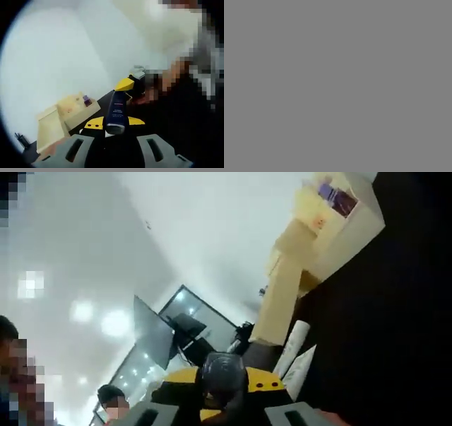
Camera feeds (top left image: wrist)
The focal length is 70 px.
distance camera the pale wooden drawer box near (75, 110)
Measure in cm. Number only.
36.4
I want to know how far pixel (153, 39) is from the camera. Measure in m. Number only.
0.410
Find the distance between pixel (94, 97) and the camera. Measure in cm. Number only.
63.9
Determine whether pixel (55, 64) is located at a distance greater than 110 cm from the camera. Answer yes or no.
no
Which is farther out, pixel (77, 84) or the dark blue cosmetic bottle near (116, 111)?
pixel (77, 84)
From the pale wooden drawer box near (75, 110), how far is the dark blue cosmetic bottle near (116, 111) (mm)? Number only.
357
